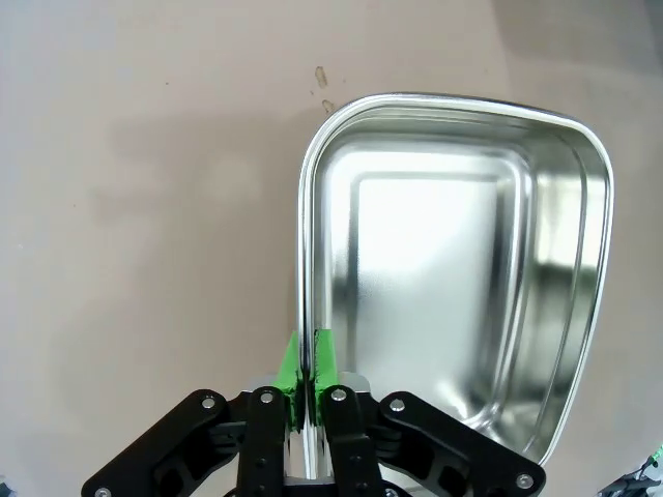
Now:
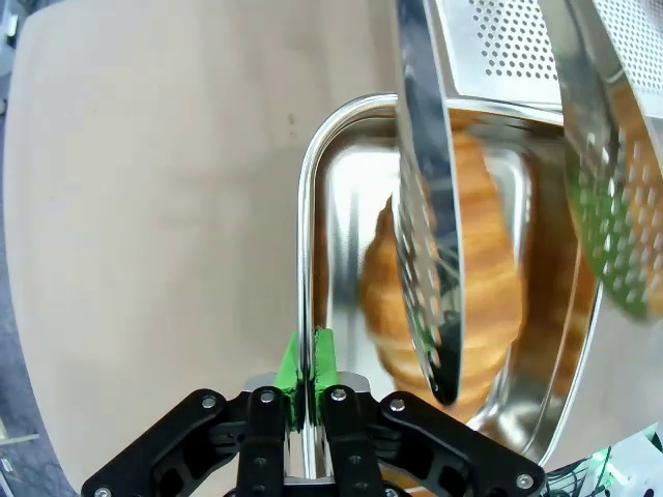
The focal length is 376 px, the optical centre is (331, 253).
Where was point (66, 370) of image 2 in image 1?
[49, 480]
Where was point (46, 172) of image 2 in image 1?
out of view
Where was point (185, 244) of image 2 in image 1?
[163, 320]
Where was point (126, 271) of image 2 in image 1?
[83, 366]
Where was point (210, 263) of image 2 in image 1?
[210, 344]
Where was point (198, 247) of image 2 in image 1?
[184, 322]
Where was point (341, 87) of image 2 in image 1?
[398, 19]
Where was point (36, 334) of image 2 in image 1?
[0, 441]
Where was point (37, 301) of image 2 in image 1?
out of view
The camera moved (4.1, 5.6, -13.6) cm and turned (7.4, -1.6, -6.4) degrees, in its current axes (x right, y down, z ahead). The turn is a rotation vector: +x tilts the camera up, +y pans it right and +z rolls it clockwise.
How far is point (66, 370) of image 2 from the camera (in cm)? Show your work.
In image 1: (49, 480)
Lens distortion: too large to triangulate
Depth by eye ≈ 31.6 cm
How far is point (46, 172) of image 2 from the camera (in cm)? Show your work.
In image 1: out of view, so can't triangulate
Depth by eye ≈ 29.1 cm
